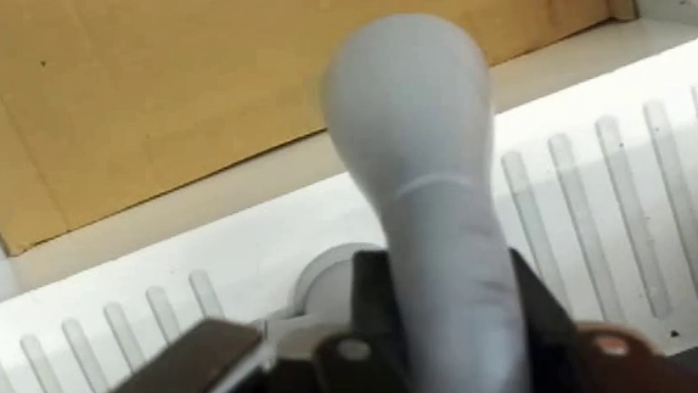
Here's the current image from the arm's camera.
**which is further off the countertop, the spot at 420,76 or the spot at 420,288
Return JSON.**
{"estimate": "spot at 420,288"}

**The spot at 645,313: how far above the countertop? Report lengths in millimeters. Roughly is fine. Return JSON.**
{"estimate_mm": 0}

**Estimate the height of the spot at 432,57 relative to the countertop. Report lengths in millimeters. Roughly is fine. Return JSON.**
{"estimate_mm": 140}

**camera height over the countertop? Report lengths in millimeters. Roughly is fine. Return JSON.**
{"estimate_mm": 325}

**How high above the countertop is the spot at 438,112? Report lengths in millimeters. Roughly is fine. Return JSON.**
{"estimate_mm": 150}

